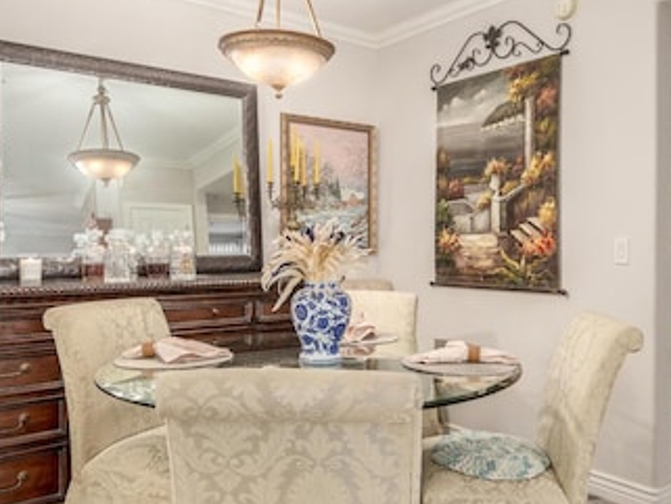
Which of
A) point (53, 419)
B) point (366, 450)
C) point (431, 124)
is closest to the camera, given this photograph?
point (366, 450)

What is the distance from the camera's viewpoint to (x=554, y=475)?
6.80 ft

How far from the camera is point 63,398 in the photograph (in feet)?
9.71

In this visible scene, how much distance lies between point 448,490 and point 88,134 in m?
2.50

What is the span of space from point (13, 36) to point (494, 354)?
2675 millimetres

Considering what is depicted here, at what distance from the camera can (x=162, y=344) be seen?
7.79ft

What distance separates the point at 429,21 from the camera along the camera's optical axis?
13.4ft

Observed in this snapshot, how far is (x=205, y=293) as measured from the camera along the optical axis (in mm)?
3300

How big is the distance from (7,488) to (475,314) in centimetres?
242

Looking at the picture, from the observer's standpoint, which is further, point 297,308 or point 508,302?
point 508,302

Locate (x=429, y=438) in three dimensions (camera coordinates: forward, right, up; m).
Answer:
(2.61, 0.37, -0.72)

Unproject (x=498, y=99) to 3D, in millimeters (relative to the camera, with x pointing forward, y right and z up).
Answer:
(3638, 912, 850)

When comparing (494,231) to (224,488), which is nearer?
(224,488)

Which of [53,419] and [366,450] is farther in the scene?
[53,419]

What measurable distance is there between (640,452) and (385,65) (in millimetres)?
2862

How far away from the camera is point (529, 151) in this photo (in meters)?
3.46

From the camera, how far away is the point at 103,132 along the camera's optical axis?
3504mm

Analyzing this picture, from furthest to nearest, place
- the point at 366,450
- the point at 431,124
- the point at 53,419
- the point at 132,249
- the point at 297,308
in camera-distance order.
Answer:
the point at 431,124
the point at 132,249
the point at 53,419
the point at 297,308
the point at 366,450

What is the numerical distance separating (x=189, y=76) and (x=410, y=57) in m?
1.42

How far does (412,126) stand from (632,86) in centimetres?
155

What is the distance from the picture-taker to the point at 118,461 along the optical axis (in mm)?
2294

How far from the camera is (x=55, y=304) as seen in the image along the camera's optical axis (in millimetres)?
2932

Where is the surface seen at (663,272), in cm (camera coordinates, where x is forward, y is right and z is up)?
(293, 150, -10)
